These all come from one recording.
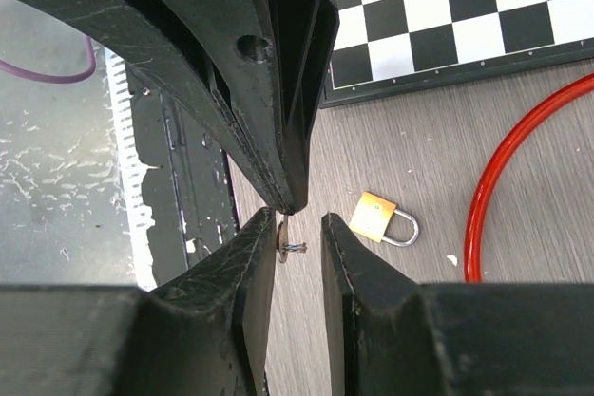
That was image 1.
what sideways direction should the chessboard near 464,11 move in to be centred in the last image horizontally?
Left.
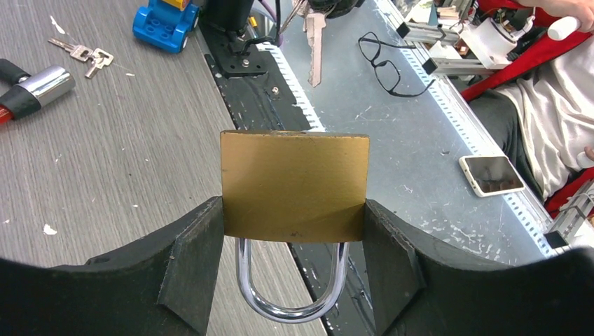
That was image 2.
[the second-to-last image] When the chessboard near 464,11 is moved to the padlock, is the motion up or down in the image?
Down.
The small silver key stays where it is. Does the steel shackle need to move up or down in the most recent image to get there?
Up.
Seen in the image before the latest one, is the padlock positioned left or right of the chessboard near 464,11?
Left.
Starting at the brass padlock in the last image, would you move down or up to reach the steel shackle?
Down.
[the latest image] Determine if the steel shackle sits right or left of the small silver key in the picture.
Right.
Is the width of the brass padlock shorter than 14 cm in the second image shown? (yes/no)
Yes.
